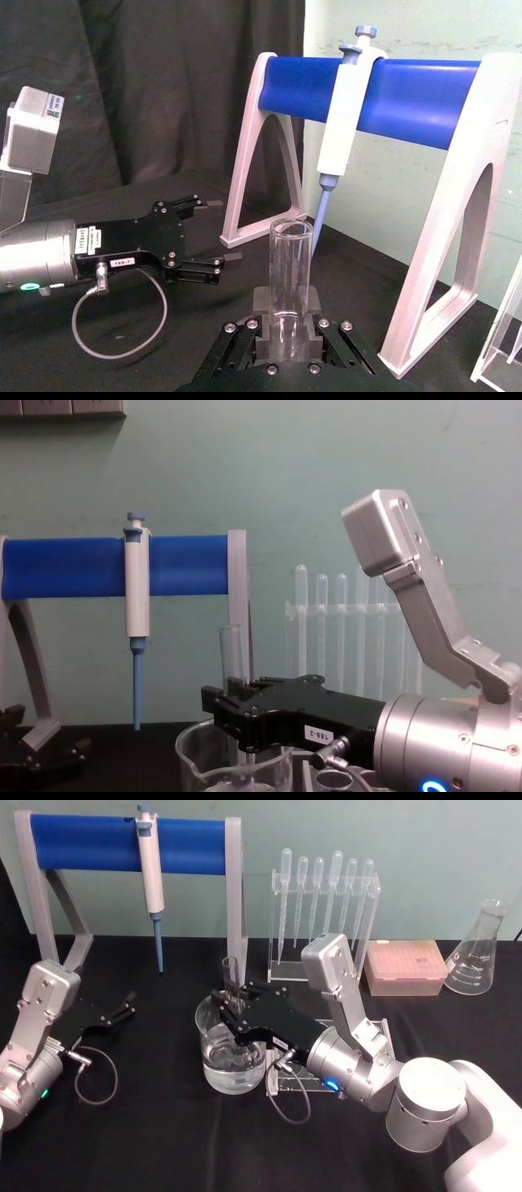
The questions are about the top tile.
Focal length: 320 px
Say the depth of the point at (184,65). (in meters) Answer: 0.698 meters.
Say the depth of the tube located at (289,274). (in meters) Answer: 0.136 meters.
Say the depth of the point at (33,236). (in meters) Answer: 0.269 meters.
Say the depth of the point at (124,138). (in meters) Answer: 0.678 meters.
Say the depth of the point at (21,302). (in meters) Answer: 0.385 meters.
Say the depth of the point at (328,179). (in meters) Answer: 0.321 meters.
